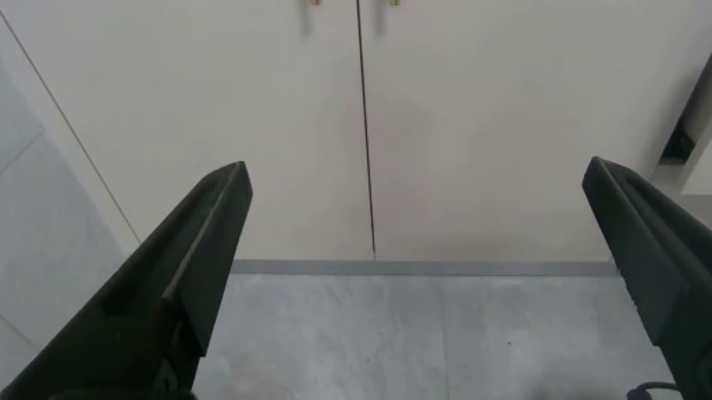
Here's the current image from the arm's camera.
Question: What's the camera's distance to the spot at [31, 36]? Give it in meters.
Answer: About 0.547 m.

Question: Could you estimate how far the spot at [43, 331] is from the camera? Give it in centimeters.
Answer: 66.3 cm or so.

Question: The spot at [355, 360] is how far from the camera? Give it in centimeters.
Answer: Estimated at 78.9 cm.

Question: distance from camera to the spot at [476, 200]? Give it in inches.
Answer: Maybe 26.5 in.

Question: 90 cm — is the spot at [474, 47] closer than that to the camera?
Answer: yes

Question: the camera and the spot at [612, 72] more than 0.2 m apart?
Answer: yes

